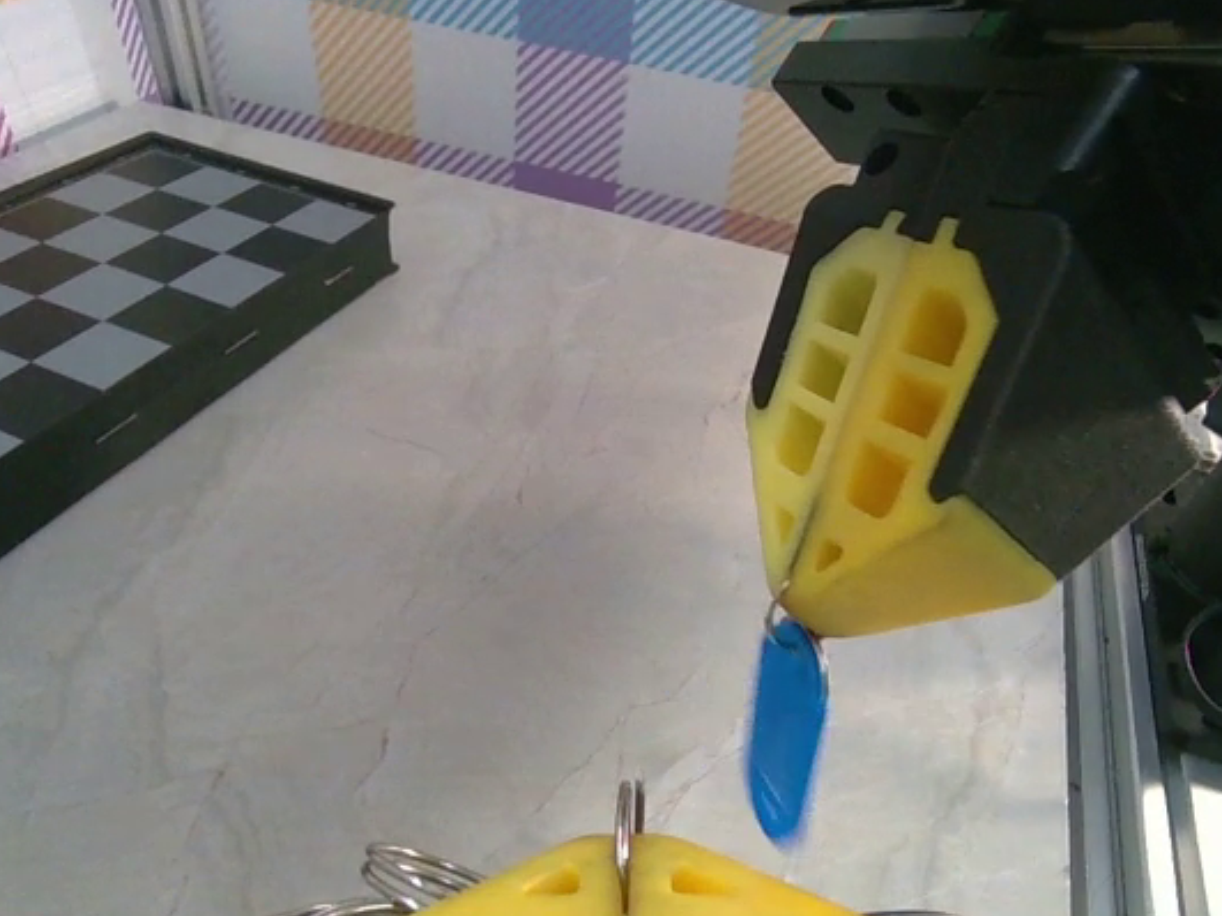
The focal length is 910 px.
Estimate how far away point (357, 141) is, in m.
0.76
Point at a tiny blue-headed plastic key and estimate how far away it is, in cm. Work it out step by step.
Location: (783, 730)
Opposite edges: (748, 722), (823, 734)
Apparent size = √((823 − 748)² + (734 − 722)²) = 76 px
Physical size ≈ 1.3 cm
Depth = focal length × physical size / apparent size = 910 × 1.3 / 76 = 15.6 cm
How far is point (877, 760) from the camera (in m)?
0.33
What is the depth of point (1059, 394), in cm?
12.1
